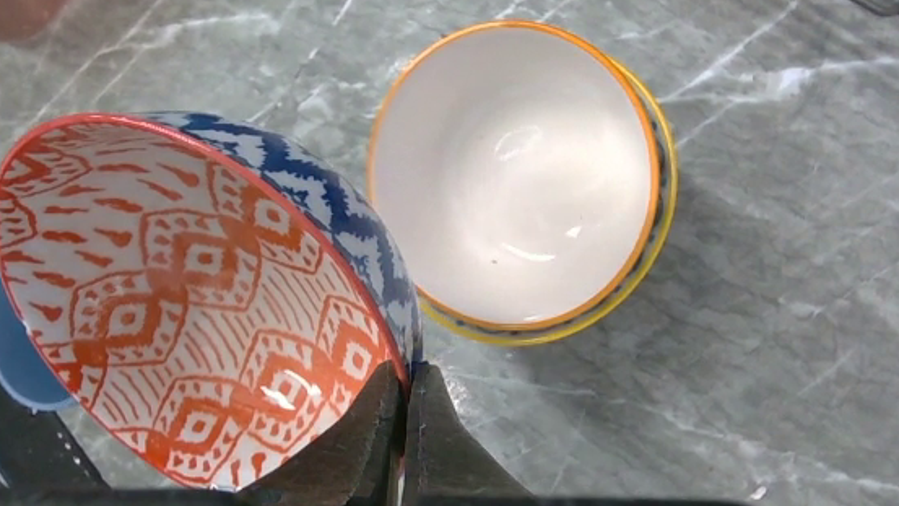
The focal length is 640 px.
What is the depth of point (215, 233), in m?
0.178
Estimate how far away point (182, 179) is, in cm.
16.6
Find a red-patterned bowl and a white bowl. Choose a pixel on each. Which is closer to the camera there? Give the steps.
Red-patterned bowl: pixel (178, 292), depth ≈ 18.8 cm
White bowl: pixel (512, 166), depth ≈ 26.2 cm
Comparison: 18.8 < 26.2
Answer: red-patterned bowl
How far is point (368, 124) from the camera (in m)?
0.371
